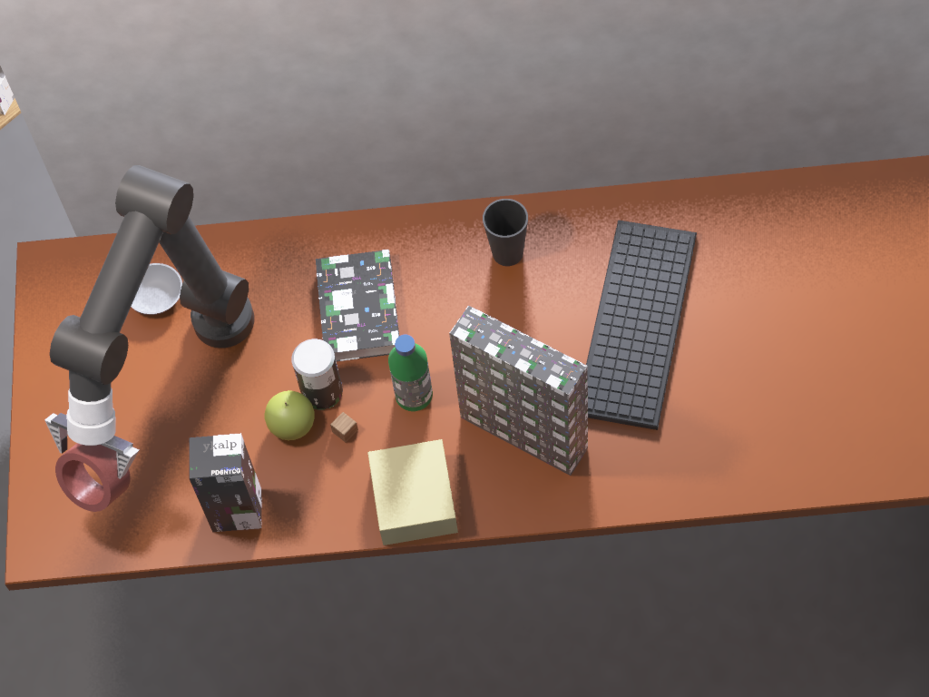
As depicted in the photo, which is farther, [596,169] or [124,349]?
[596,169]

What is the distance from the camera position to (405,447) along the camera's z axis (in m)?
3.00

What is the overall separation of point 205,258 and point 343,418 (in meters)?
0.34

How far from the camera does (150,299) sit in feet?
10.53

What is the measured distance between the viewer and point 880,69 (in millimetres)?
3529

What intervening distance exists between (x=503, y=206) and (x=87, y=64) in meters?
0.77

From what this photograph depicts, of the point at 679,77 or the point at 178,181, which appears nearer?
the point at 178,181

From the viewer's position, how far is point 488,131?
3.61 metres

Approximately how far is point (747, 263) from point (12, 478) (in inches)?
47.92

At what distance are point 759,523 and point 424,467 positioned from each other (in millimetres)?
1209

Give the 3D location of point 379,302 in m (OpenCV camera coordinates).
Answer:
(-0.136, -0.073, 3.150)

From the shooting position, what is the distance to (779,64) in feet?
11.46

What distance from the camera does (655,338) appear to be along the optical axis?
310.7 cm

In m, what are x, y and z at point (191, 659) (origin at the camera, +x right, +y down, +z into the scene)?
(-0.542, 0.618, 3.913)

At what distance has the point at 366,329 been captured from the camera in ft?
10.26

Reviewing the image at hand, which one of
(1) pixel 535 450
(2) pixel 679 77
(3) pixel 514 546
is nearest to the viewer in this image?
(1) pixel 535 450

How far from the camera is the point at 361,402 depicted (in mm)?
3103

